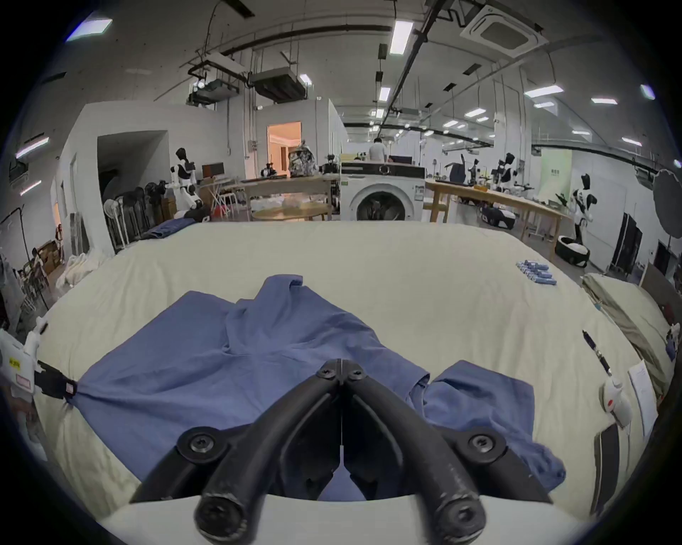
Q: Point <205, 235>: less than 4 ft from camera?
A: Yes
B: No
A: A: Yes
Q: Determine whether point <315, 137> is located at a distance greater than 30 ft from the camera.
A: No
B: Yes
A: A: No
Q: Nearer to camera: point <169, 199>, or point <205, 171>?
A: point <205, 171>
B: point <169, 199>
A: B: point <169, 199>
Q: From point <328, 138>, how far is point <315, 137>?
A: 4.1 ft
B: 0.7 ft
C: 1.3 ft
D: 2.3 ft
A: C: 1.3 ft
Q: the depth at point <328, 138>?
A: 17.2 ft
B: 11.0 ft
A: A: 17.2 ft
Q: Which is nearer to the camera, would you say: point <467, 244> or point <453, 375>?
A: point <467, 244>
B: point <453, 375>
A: B: point <453, 375>
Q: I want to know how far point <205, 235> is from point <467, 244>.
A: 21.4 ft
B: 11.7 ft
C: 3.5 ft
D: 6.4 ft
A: C: 3.5 ft
